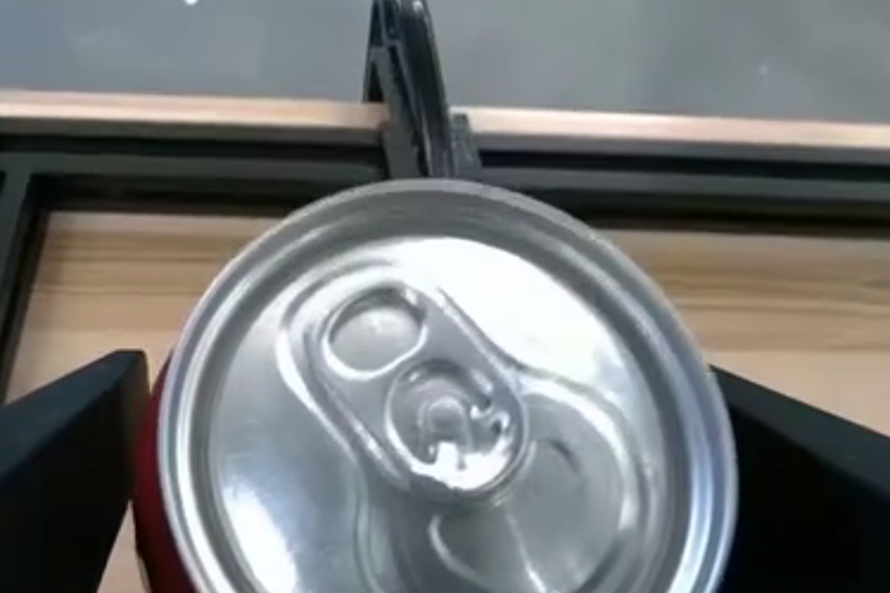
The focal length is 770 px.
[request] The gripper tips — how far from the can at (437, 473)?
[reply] approx 0.03 m
